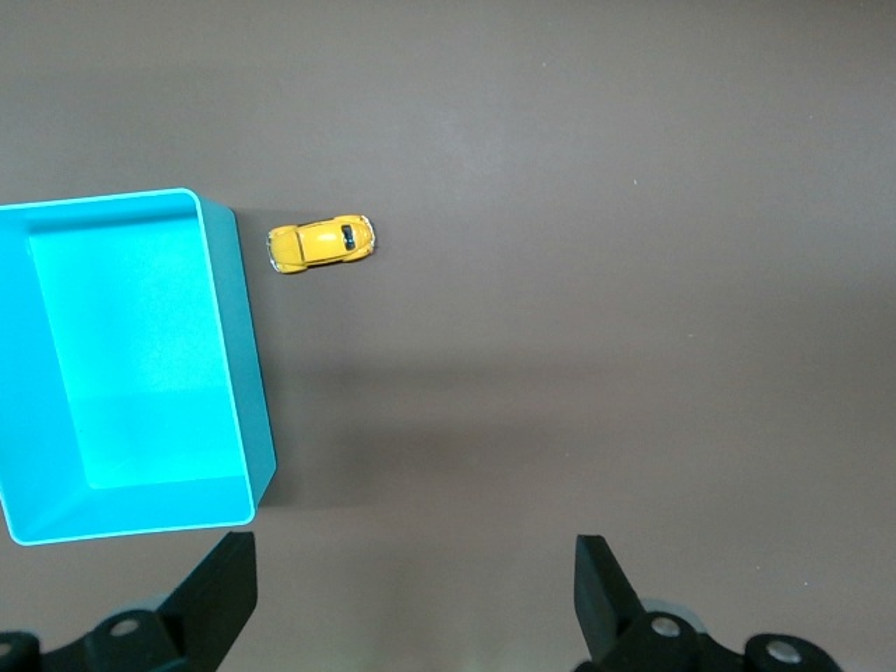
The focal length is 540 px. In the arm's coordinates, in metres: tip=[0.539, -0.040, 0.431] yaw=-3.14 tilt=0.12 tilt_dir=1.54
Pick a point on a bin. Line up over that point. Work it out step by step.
Bin: at (241, 336)
Going straight down, the gripper lands at: (444, 316)
Gap right in the picture ≈ -0.198 m
Gap up in the picture ≈ -0.006 m
Picture right, in the arm's axes = (cos(yaw), sin(yaw)) = (cos(-3.14), sin(-3.14)) = (-1.000, -0.002)
Picture up, in the arm's axes = (-sin(yaw), cos(yaw)) = (0.002, -1.000)
Move = gap right × picture right + gap up × picture up = -0.198 × (-1.000, -0.002) + (-0.006) × (0.002, -1.000) = (0.198, 0.006) m
Goal = tip + move = (0.539, -0.040) + (0.198, 0.006) = (0.737, -0.034) m
Length of the move = √(0.198² + 0.006²) = 0.198 m
Lined up already (within 0.02 m)? 0.198 ≥ 0.02, so no
